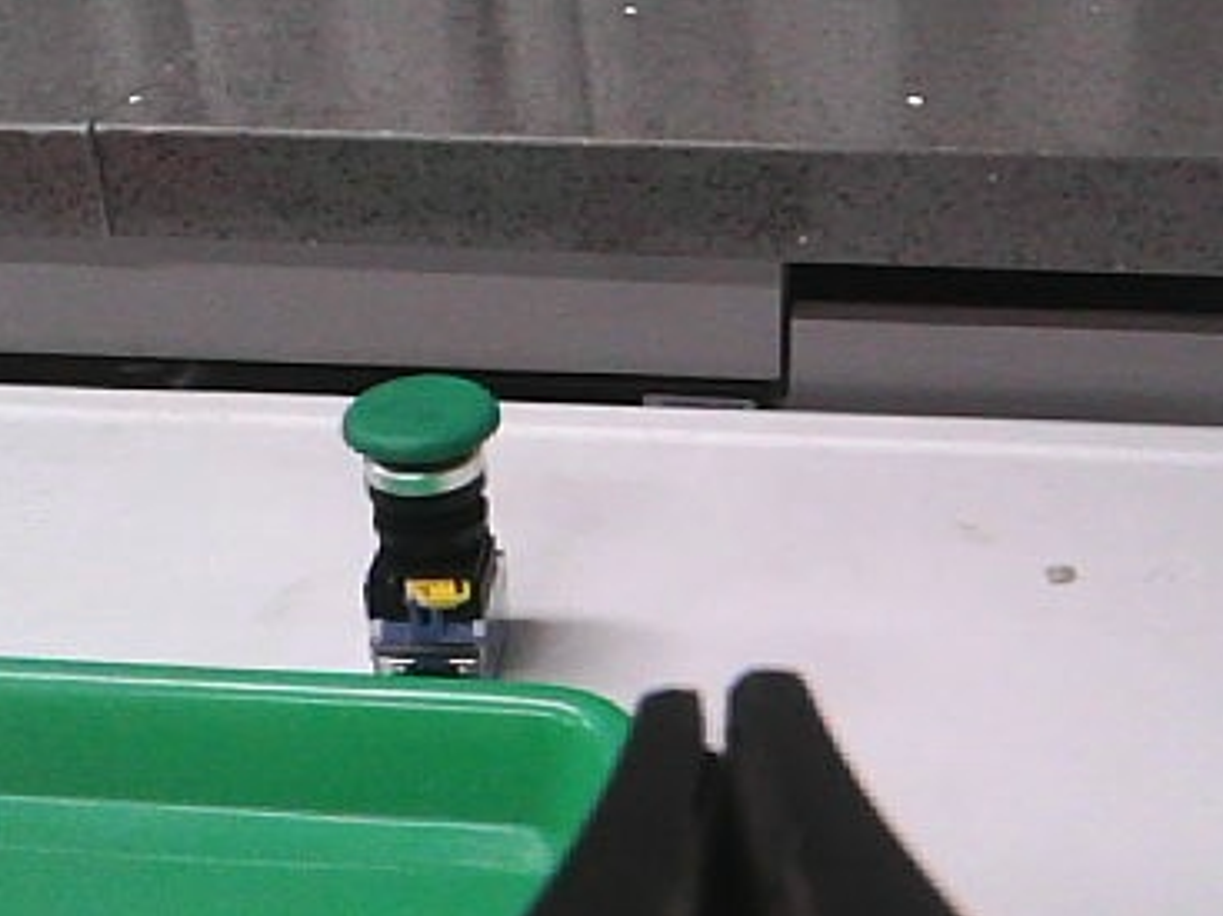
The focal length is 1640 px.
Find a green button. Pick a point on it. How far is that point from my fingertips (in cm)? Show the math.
Where the fingertips would meet: pixel (748, 808), depth ≈ 11.7 cm
Green button: pixel (418, 421), depth ≈ 39.6 cm
Forward = object depth - fingertip depth = 39.6 - 11.7 = 27.9 cm
Right of the fingertips ≈ -7.3 cm
Down from the fingertips ≈ -1.7 cm
Total distance = √(forward² + right² + down²) = √(27.9² + (-7.3)² + (-1.7)²) = 28.9 cm
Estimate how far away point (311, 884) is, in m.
0.362
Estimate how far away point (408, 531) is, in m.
0.398
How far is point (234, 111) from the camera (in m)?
0.546
